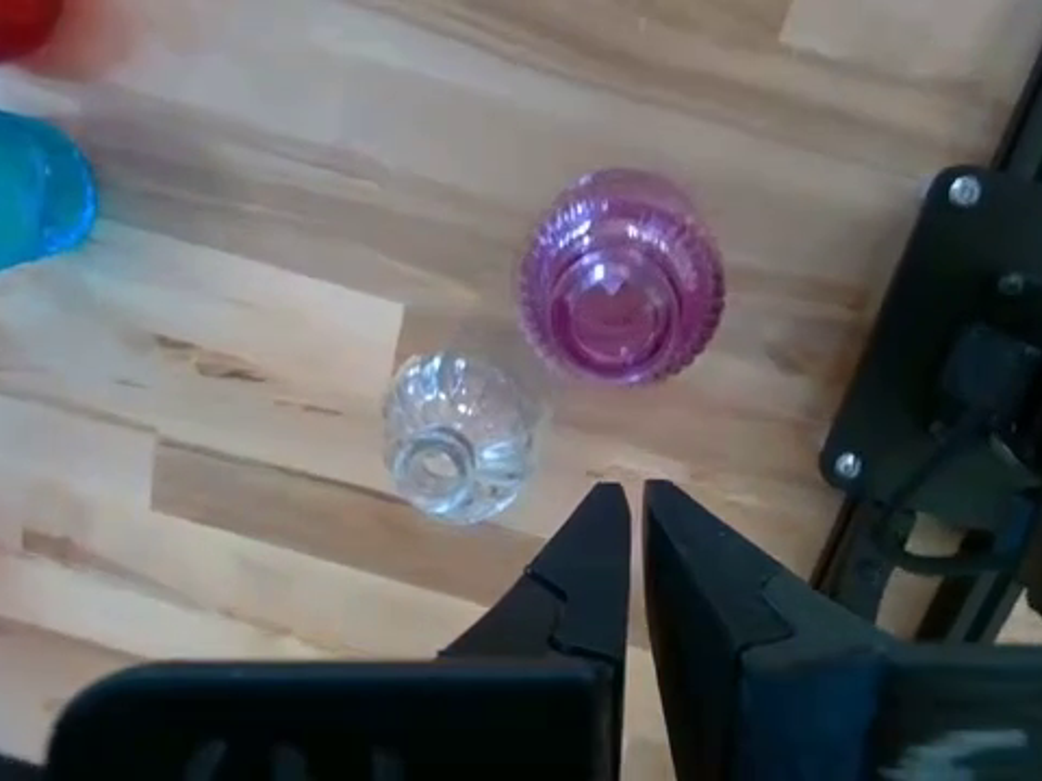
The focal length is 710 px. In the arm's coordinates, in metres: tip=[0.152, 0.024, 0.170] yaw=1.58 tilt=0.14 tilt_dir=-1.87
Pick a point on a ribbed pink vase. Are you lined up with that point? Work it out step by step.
Ribbed pink vase: at (621, 278)
Spot straight below the gripper: (649, 380)
Gap right in the image ≈ -0.008 m
Gap up in the image ≈ 0.024 m
Image right, in the arm's axes = (cos(yaw), sin(yaw)) = (cos(1.58), sin(1.58)) = (-0.009, 1.000)
Image up, in the arm's axes = (-sin(yaw), cos(yaw)) = (-1.000, -0.009)
Move = gap right × image right + gap up × image up = -0.008 × (-0.009, 1.000) + 0.024 × (-1.000, -0.009) = (-0.024, -0.008) m
New position = tip + move = (0.152, 0.024) + (-0.024, -0.008) = (0.128, 0.016) m
Length of the move = √((-0.024)² + (-0.008)²) = 0.025 m
Lined up (within 0.02 m)? 0.025 ≥ 0.02, so no
